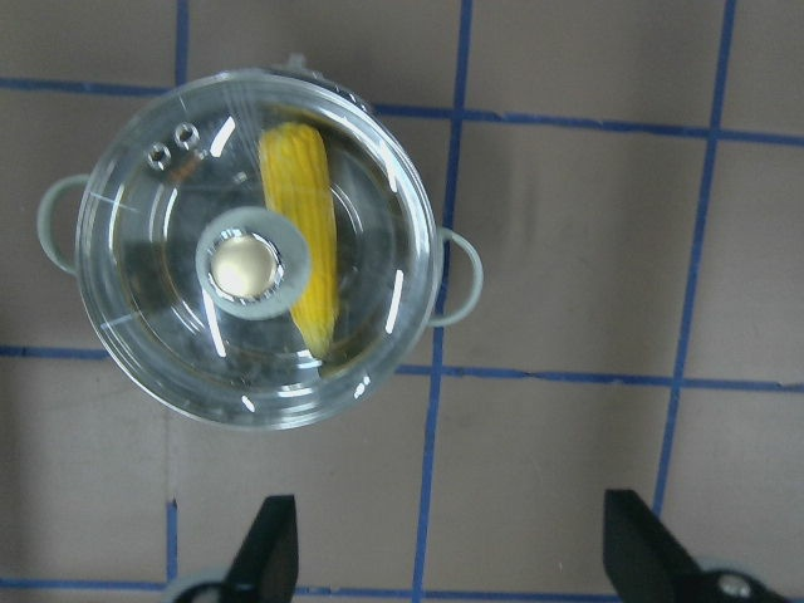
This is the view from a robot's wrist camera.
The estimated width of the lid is 24.3 centimeters.
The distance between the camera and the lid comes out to 34.1 centimeters.
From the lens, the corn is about 42.6 centimeters away.
